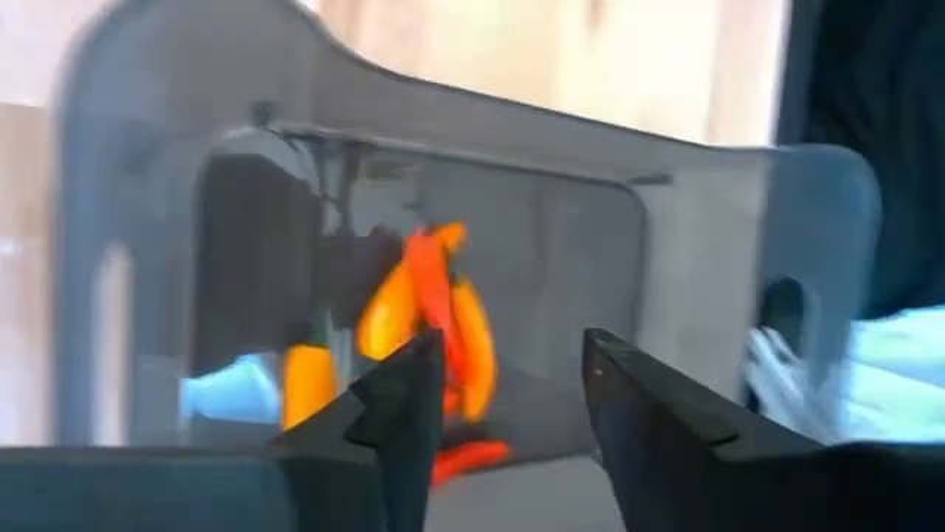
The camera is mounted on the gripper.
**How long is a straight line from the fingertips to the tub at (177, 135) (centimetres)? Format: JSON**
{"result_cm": 11.2}

